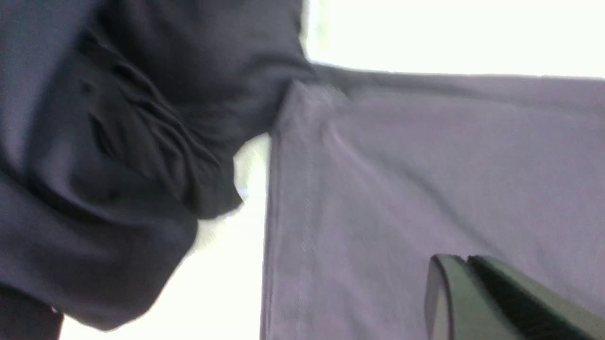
> The point at 550,85 or the point at 41,142: which one is nearer the camera?
The point at 41,142.
> The point at 46,45 or the point at 203,319: which one is nearer the camera?
The point at 46,45.
> Quick sanity check: the point at 511,72 more than 400 millimetres out from the camera? True or false?
False.
> What's the straight distance from the shirt near 401,179 over to the point at 380,280? Don't use digits.
Sixty-three millimetres.
> what is distance of the shirt near 401,179 to the camera
Don't use digits.
Two hundred forty-five millimetres.
> Checking: how far is the point at 326,63 from my camera right now? Don't use digits.
Two hundred thirty-seven millimetres.
